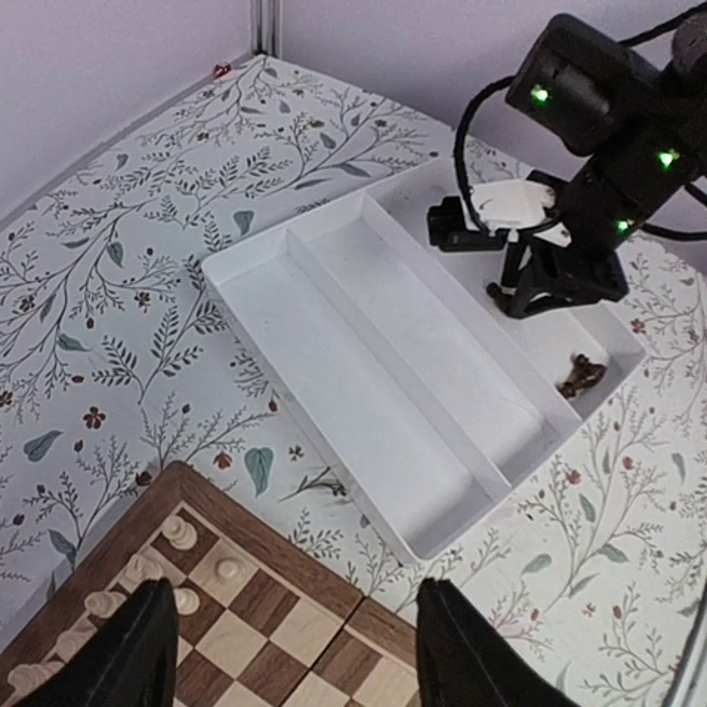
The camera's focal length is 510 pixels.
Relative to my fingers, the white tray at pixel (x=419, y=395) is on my right.
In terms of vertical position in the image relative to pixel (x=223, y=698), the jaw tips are further up.
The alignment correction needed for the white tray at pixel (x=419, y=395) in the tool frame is 84 mm to the right and 88 mm down.
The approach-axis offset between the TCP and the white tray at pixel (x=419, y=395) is 230 mm.
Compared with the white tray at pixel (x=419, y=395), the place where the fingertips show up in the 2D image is lower.
